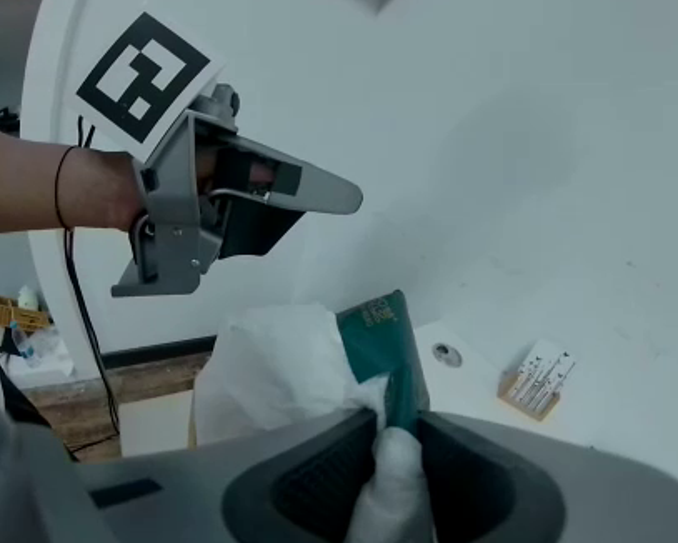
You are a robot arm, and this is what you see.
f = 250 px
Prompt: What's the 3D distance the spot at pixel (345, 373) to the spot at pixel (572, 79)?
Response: About 60cm.

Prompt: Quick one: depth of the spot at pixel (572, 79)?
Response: About 27cm.

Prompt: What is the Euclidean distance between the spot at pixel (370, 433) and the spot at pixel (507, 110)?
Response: About 59cm.

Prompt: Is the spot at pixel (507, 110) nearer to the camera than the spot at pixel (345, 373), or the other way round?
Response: The spot at pixel (345, 373).

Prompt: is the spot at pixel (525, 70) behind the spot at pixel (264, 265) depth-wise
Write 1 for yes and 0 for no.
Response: 0

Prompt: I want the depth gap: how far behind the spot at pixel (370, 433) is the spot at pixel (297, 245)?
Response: About 99cm.

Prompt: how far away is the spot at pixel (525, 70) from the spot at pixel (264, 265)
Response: About 105cm.

